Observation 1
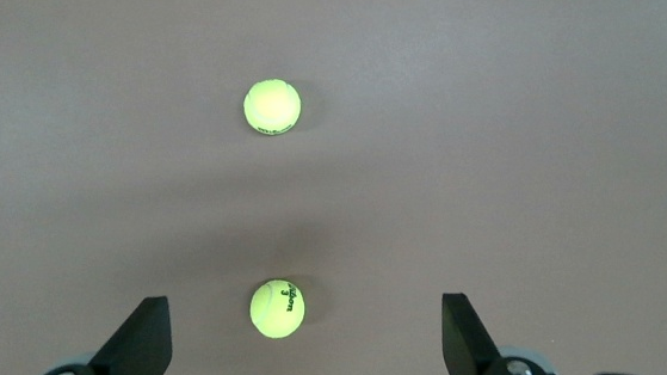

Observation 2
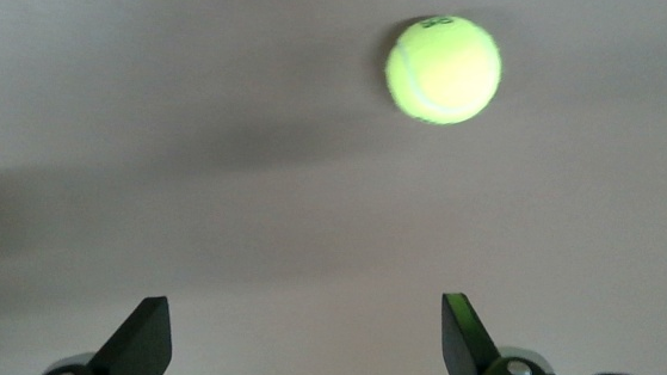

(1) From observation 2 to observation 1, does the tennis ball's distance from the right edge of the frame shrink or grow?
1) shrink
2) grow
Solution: 2) grow
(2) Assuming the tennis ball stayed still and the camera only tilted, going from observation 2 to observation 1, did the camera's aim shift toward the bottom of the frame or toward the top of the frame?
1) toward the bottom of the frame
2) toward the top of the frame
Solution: 2) toward the top of the frame
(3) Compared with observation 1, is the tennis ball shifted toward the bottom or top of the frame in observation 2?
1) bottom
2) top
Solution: 2) top
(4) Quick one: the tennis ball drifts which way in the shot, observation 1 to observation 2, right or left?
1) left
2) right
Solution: 2) right
